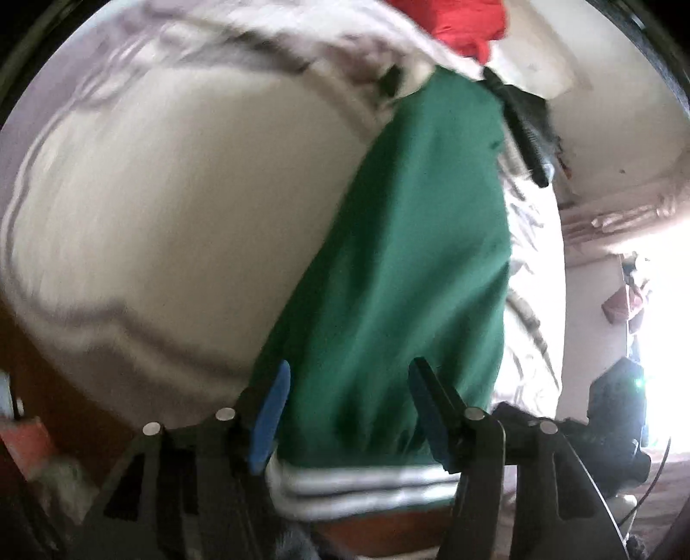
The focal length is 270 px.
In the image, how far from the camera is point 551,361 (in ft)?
1.692

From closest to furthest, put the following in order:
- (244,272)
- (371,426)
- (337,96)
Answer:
(371,426), (244,272), (337,96)

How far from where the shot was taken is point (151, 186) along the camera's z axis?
189 mm

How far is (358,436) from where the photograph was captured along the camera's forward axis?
15.8cm

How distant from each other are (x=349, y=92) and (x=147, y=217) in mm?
320

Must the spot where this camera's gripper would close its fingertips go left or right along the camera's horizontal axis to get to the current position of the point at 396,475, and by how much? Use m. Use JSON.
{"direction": "right", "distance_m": 0.032}

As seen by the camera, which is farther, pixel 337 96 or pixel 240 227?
pixel 337 96

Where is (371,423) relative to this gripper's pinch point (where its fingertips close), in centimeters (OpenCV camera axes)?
(1.6, 5.7, 3.2)

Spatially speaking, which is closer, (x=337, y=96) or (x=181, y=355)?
(x=181, y=355)

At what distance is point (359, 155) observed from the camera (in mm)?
299

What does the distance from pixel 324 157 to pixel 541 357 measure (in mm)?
566

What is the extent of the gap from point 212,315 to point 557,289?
0.821 meters

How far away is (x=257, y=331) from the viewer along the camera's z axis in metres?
0.222

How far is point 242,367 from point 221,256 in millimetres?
101

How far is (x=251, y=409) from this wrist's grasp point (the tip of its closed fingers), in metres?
0.061

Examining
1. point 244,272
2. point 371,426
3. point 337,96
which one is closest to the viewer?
point 371,426

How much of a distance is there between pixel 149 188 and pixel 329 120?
0.746 feet

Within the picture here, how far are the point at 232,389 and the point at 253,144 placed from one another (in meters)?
0.246

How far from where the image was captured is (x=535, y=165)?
414mm

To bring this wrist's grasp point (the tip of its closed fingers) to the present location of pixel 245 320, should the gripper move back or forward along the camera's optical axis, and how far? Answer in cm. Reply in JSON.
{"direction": "forward", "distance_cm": 8.8}

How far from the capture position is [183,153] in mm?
206

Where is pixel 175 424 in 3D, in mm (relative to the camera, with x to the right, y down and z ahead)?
(-155, 122, 177)

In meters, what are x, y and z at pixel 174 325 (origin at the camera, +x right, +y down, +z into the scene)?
(-0.150, 0.032, 0.190)

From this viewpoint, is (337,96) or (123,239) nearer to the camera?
(123,239)

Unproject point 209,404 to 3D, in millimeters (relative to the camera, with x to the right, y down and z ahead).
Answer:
(-122, 103, 194)

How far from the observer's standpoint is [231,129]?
230 mm

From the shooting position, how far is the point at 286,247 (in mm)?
243
